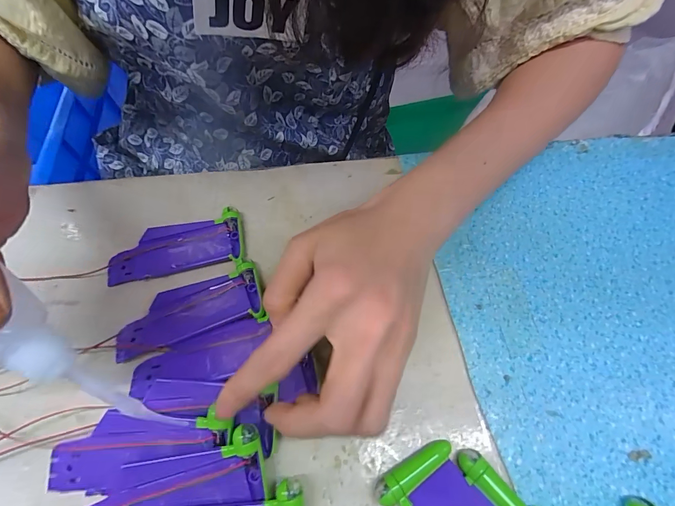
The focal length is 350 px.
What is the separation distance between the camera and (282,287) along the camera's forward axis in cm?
18.0

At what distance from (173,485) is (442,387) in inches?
5.79

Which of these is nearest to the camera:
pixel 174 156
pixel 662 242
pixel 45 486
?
pixel 45 486

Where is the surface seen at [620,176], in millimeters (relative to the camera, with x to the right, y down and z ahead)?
(224, -61, 274)

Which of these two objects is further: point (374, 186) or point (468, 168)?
point (374, 186)

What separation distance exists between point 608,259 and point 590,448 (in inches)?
4.88

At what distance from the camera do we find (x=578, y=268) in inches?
9.27

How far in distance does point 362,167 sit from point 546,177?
145 mm

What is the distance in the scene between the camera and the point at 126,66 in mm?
273

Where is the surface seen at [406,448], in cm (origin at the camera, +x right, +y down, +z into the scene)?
(3.6, 10.4, 18.4)

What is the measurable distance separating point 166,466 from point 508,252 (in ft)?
0.781

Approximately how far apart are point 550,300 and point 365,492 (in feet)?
0.525

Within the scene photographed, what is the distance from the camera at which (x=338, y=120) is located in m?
0.357

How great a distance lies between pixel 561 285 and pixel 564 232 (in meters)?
0.044

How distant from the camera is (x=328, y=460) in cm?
18.2

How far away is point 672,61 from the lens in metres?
0.473

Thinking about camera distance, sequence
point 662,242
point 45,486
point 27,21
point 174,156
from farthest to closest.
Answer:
point 174,156
point 662,242
point 27,21
point 45,486

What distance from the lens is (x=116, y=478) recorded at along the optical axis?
16.8cm

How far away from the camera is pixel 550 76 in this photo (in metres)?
0.239

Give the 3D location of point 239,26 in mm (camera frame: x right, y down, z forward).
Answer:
(-58, -134, 206)

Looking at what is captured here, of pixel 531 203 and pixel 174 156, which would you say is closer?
pixel 531 203

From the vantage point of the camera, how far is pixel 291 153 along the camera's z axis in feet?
1.144

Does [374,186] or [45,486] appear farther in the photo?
[374,186]
